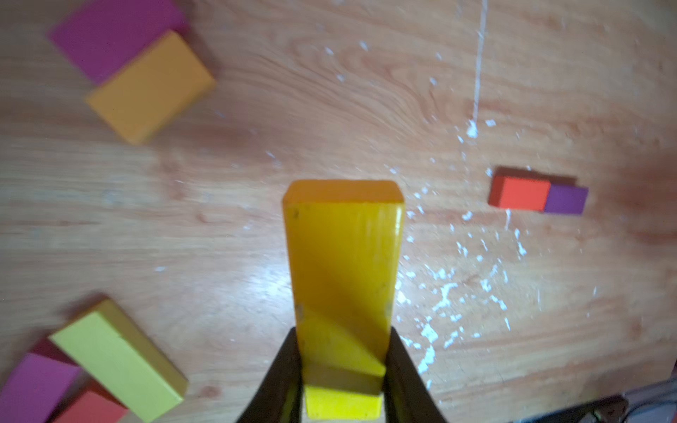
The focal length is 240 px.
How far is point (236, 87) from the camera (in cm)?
15.8
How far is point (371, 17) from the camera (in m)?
0.173
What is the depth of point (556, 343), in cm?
31.7
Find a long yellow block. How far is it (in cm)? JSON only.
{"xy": [343, 256], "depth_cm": 6.3}
